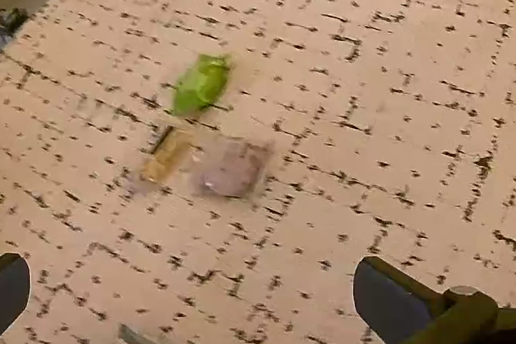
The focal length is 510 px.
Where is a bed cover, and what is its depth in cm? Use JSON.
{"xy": [413, 69], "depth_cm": 33.9}
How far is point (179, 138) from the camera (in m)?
0.363
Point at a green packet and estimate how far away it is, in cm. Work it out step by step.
Location: (200, 84)
Edge pixels: (172, 115), (228, 58)
Span in pixels = sqrt((228 - 172)**2 + (115 - 58)**2) = 80 px
True span ~ 6.1 cm
Depth = focal length * true span / span in pixels = 510 * 6.1 / 80 = 38.9 cm
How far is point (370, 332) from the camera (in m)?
0.237
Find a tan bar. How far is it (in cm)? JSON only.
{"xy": [165, 158], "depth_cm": 35.2}
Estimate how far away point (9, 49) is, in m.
0.495
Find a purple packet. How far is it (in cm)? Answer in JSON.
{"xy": [229, 168], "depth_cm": 31.7}
